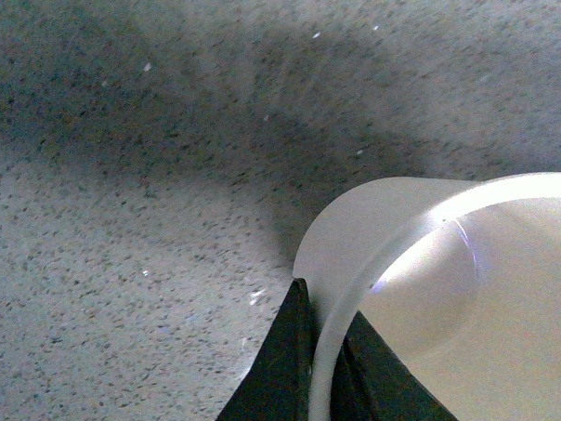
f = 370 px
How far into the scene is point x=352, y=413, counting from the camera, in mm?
64 mm

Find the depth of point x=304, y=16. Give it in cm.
18.5 cm

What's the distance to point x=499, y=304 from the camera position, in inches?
5.9 in

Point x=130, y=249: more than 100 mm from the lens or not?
yes

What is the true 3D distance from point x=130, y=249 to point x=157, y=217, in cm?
2.0 cm

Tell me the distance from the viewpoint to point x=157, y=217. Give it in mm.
179 mm

